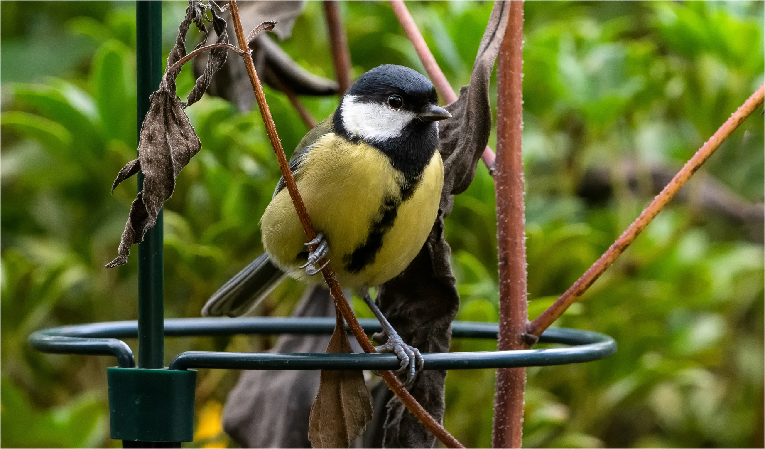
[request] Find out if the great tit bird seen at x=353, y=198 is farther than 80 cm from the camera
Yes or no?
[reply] No.
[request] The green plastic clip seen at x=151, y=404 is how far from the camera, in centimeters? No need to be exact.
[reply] 34 cm or so.
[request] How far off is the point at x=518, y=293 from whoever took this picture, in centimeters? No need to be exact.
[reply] I'd say 38 cm.
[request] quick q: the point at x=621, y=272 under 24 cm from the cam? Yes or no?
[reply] No.
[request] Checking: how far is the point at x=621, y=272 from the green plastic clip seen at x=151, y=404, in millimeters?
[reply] Looks like 259 mm.
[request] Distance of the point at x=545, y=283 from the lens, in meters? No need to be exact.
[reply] 0.52 m, roughly.
